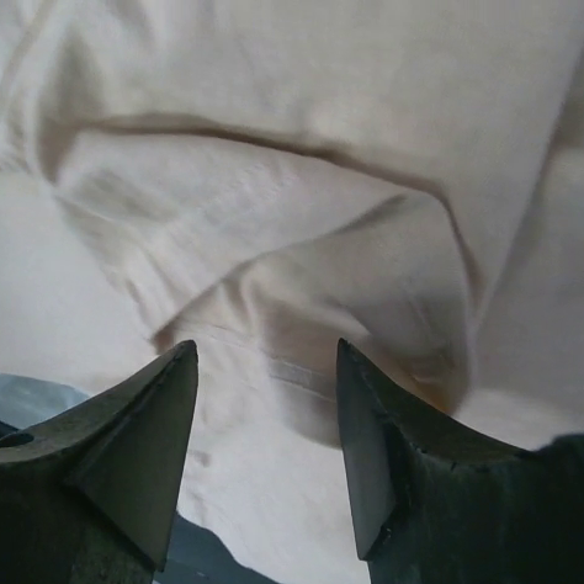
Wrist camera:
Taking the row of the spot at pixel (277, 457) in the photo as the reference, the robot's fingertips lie above it.
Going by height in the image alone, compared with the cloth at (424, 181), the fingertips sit lower.
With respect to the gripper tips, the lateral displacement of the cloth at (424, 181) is 4.2 centimeters right.
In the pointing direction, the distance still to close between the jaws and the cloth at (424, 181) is 2.0 centimeters.
